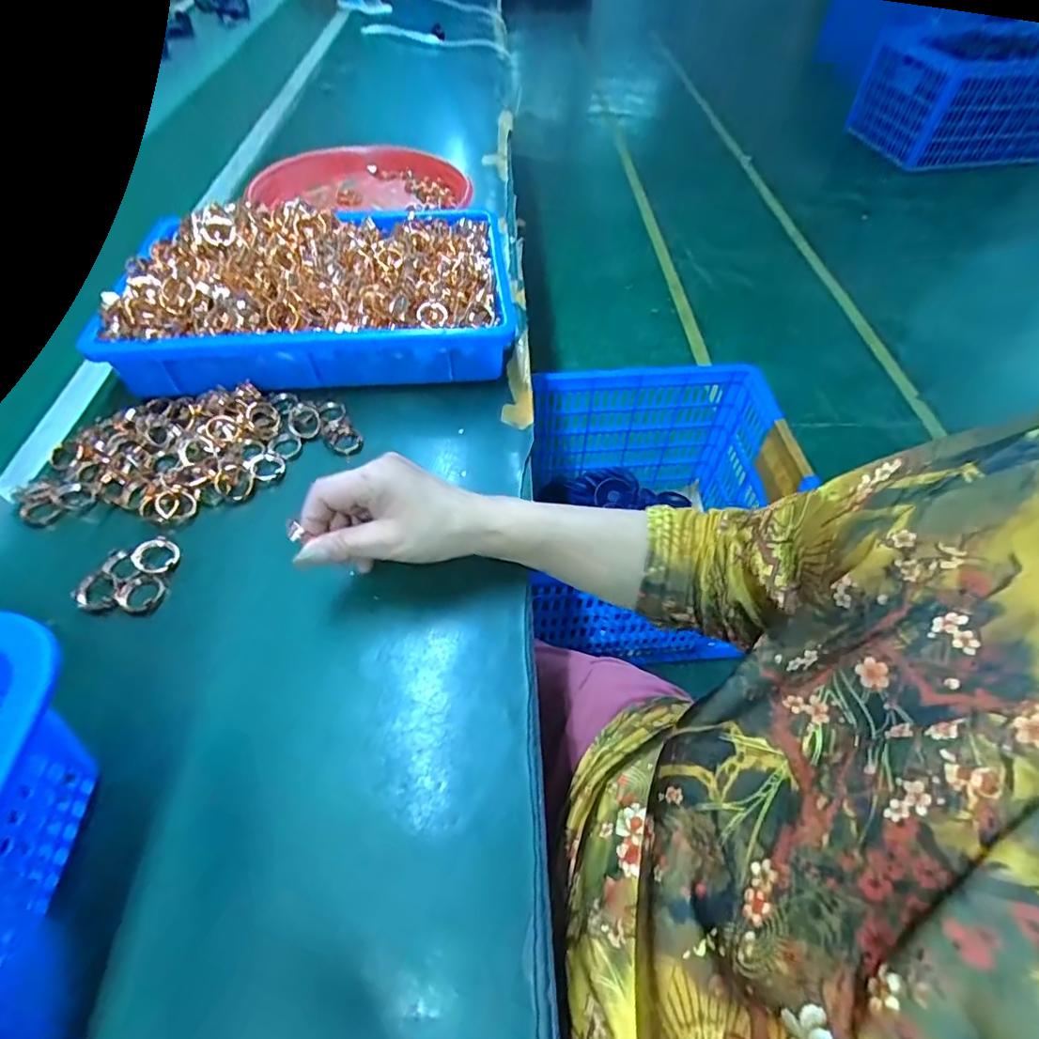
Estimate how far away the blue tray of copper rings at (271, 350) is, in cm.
52.5
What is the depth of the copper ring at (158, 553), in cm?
38.7
